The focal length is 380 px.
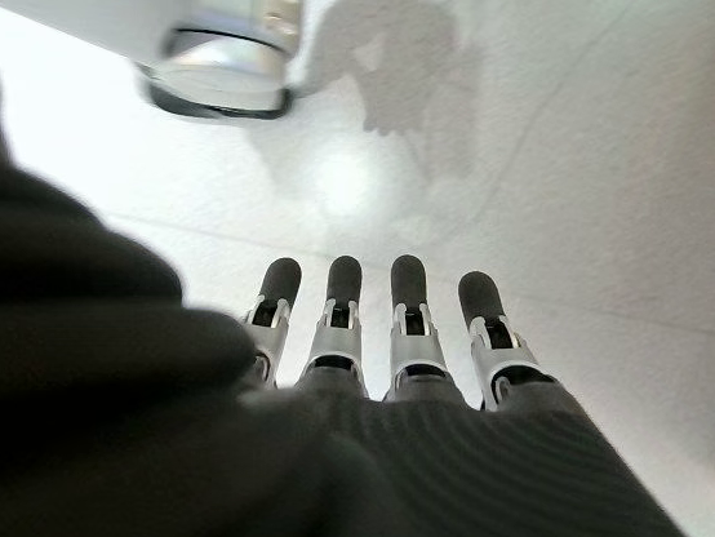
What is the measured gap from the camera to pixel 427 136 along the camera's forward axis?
40.3 cm

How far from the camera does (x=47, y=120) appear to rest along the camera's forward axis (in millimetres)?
413

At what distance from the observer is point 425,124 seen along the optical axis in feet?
1.312

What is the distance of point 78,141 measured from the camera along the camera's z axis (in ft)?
1.373

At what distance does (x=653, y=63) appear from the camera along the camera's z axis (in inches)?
14.86
